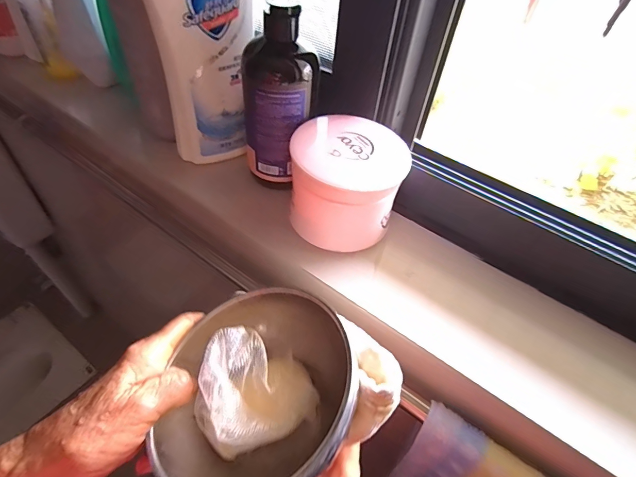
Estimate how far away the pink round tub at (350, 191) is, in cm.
34.4
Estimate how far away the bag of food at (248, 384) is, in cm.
23.4
